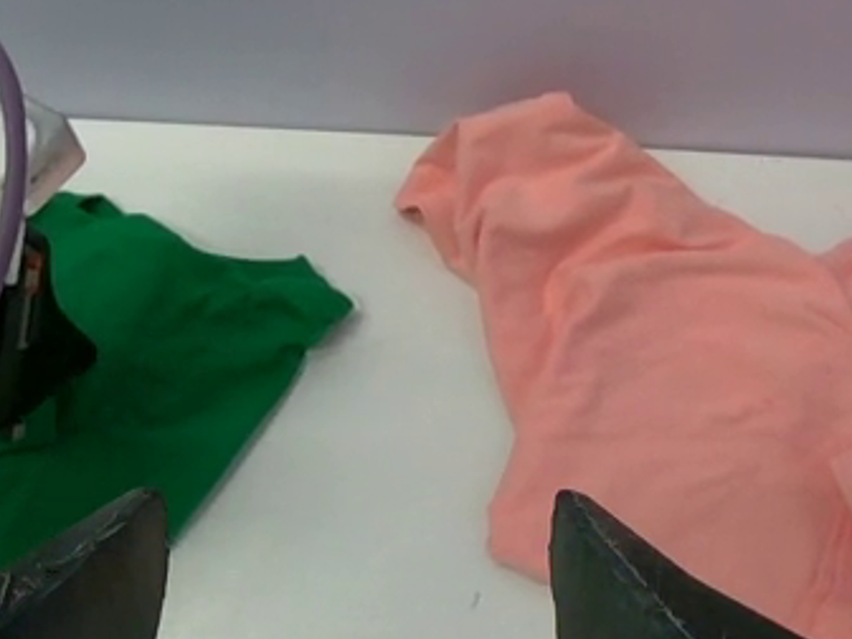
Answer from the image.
(1) tcp to the salmon pink t-shirt seen at (751, 422) along the approach axis, how far
Measure in cm.
Solution: 24.5 cm
(2) So is the salmon pink t-shirt seen at (751, 422) left of the fingers, or right of them?
Solution: right
